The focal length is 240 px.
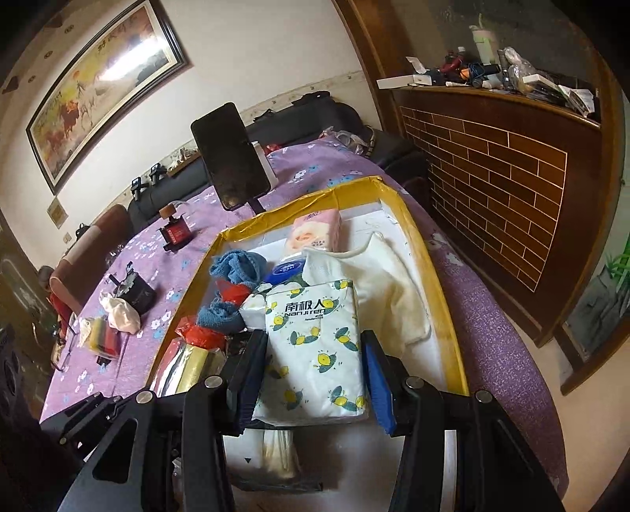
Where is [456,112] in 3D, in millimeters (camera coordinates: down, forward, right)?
(-561, 600, 512)

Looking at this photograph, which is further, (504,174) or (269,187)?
(504,174)

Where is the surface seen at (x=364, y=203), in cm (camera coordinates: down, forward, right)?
(-8.0, 27.0, 6.2)

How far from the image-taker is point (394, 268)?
0.18 metres

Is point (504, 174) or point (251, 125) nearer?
point (504, 174)

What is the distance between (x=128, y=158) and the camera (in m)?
1.41

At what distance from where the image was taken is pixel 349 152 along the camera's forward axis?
445 mm

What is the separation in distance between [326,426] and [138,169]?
2.20m

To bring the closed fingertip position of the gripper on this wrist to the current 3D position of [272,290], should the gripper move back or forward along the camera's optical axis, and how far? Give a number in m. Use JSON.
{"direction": "forward", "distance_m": 0.021}

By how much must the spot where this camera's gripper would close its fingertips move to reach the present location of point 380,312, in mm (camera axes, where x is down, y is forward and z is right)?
(-11, 19, 43)

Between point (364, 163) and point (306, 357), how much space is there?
0.39 meters

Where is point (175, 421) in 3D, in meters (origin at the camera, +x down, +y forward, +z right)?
(0.051, 0.062, -0.047)

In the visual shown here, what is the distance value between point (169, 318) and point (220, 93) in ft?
5.71

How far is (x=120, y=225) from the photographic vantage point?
1.53 meters

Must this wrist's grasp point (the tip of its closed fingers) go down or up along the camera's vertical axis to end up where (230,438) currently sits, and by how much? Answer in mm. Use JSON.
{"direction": "down", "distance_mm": 53}

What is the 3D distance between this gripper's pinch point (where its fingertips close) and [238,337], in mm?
77

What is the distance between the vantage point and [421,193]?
1120 mm

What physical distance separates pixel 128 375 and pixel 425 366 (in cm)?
34.5

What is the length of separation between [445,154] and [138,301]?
110.7 cm

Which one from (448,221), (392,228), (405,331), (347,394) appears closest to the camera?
(347,394)

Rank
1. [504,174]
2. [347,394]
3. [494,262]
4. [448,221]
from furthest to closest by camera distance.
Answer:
[448,221] → [494,262] → [504,174] → [347,394]

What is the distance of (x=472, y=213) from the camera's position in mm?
798

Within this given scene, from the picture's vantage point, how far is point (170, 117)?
1.32 m

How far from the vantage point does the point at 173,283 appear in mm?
360

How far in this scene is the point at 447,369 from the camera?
4.27 inches

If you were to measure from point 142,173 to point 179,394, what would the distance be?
2.15 metres

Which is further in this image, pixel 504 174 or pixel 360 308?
pixel 504 174
